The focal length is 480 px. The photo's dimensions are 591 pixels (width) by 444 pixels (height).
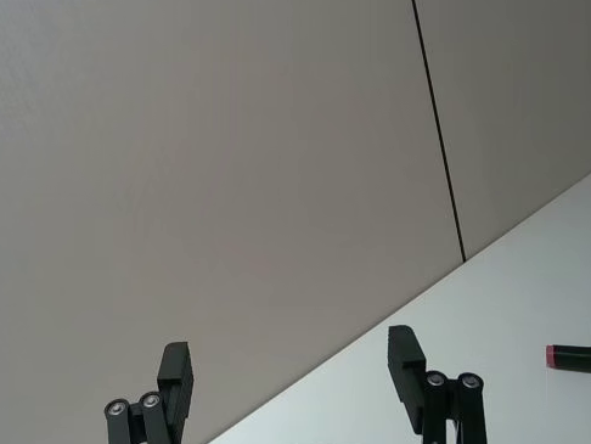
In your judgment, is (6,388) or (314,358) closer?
(6,388)

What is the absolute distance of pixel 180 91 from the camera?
0.327m

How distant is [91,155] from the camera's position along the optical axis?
30.3cm

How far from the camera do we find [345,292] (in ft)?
1.444

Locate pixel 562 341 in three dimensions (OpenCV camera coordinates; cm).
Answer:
(20.5, 9.1, 38.4)

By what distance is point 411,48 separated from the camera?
1.434ft

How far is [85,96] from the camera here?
294 mm

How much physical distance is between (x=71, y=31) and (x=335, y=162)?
0.738ft

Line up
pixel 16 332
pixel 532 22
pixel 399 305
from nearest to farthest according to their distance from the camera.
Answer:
pixel 16 332 < pixel 399 305 < pixel 532 22

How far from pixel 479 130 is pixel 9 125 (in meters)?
0.433

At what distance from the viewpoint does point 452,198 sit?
0.502 metres

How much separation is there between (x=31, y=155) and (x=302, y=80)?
8.13 inches

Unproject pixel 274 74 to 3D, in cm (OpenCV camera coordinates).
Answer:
(-1.7, -11.4, 36.5)

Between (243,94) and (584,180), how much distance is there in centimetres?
48.9

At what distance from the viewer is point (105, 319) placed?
326 mm

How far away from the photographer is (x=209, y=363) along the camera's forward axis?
37.6cm

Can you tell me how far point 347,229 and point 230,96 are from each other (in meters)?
0.158

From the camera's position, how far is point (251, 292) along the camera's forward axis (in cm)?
38.5

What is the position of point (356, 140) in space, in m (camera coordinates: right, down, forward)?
(0.053, -0.072, 0.419)

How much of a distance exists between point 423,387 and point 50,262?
0.244 m

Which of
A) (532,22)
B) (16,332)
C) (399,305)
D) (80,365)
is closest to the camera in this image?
(16,332)

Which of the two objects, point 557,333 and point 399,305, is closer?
point 557,333

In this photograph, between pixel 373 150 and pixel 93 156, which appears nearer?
pixel 93 156
